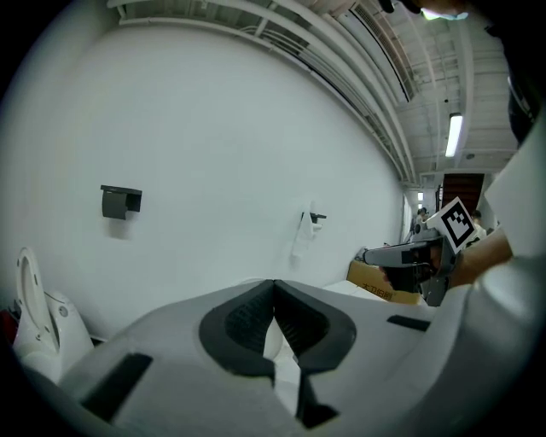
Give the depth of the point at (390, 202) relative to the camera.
211.9 centimeters
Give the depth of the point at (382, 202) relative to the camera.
182.2 centimeters
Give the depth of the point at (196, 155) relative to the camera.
56.0 centimeters
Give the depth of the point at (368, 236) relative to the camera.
156.7 centimeters
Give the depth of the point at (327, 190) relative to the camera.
103.3 centimeters
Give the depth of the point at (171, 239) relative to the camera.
53.4 centimeters
